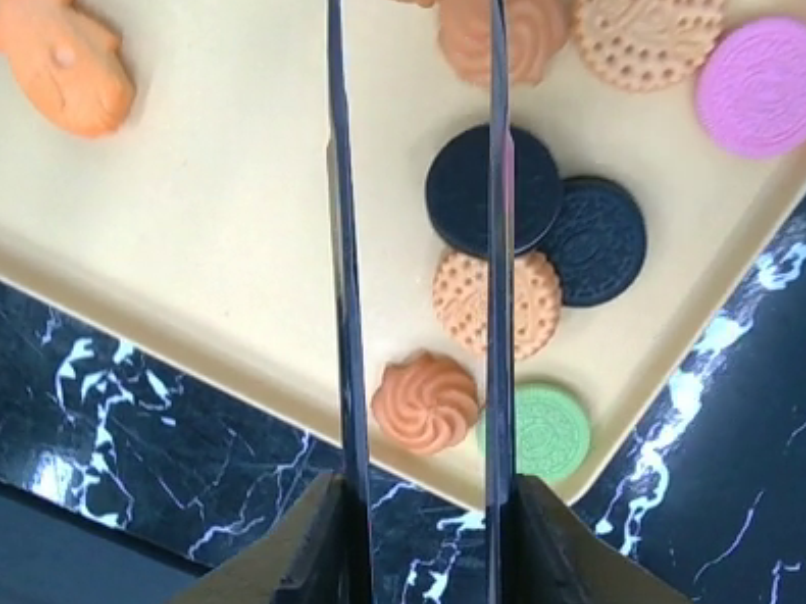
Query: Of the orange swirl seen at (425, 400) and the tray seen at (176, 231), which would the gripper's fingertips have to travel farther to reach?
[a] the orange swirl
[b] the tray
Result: b
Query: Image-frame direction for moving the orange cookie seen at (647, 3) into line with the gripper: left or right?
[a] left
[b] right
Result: a
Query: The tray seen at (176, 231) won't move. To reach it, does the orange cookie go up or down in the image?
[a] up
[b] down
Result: b
